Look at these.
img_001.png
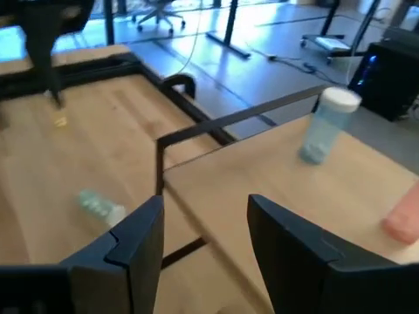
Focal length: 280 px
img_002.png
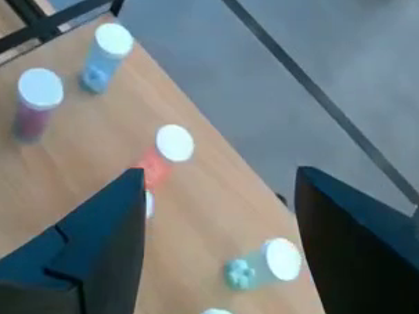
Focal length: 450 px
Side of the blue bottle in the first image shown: right.
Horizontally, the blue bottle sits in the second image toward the left.
